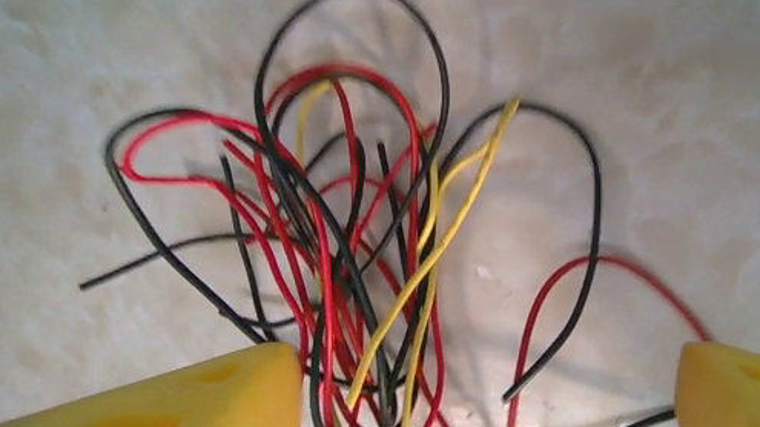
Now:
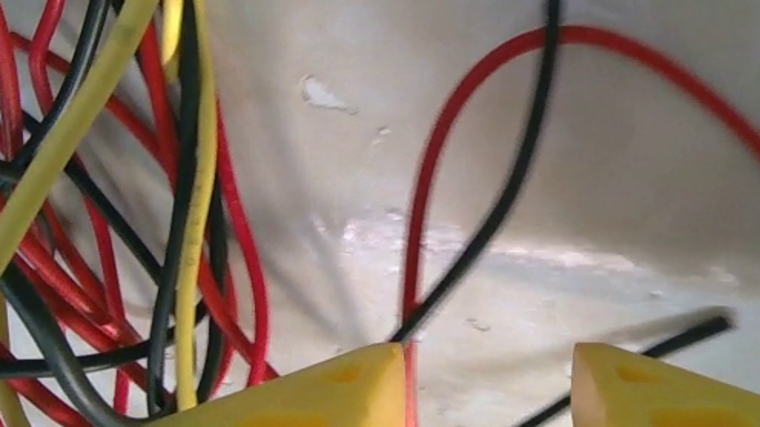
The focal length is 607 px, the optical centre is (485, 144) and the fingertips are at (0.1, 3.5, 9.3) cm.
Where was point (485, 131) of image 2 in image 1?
[561, 299]
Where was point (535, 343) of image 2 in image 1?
[578, 418]
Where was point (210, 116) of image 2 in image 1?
[434, 276]
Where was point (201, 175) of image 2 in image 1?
[427, 305]
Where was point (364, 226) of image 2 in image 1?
[495, 342]
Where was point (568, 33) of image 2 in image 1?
[602, 257]
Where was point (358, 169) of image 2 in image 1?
[496, 312]
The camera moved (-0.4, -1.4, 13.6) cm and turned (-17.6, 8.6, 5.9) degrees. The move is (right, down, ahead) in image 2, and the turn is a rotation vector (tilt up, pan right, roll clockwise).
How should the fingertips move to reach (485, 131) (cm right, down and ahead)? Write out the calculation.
Match in image 1: (561, 299)
Lens distortion: small
Without the rotation = (561, 299) rotated by (17.6, -8.6, -5.9) degrees = (474, 105)
Shift in y = 105 - 131 = -26 px
Pixels from centre = 105 - 144 = -39 px
Depth = (focal length · move down - pixels from centre · move ahead) / shift = (607 · (-1.4) - (-39) · 13.6) / (-26) = (-849.8 - (-530.4)) / (-26) = -319.4 / (-26) = 12.3 cm
Right of the camera = (x - centre x) · depth / focal length = (485 - 485) · 12.3 / 607 = 0.0 cm
Down from the camera = (y - centre y) · depth / focal length = (131 - 144) · 12.3 / 607 = -0.3 cm
Offset = (right, down, depth) - fingertips = (0.0, -0.3, 12.3) - (0.1, 3.5, 9.3) = (-0.1, -3.8, 3.0) cm
Would closing now pinch that exact spot? no
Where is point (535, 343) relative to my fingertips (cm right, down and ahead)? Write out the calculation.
Match in image 1: (578, 418)
Lens distortion: small
Without the rotation = (578, 418) rotated by (17.6, -8.6, -5.9) degrees = (498, 208)
Shift in y = 208 - 343 = -135 px
Pixels from centre = 208 - 144 = 64 px
Depth = (focal length · move down - pixels from centre · move ahead) / shift = (607 · (-1.4) - 64 · 13.6) / (-135) = (-849.8 - 870.4) / (-135) = -1720.2 / (-135) = 12.7 cm
Right of the camera = (x - centre x) · depth / focal length = (535 - 485) · 12.7 / 607 = 1.0 cm
Down from the camera = (y - centre y) · depth / focal length = (343 - 144) · 12.7 / 607 = 4.2 cm
Offset = (right, down, depth) - fingertips = (1.0, 4.2, 12.7) - (0.1, 3.5, 9.3) = (0.9, 0.7, 3.4) cm
Would closing now pinch that exact spot? no
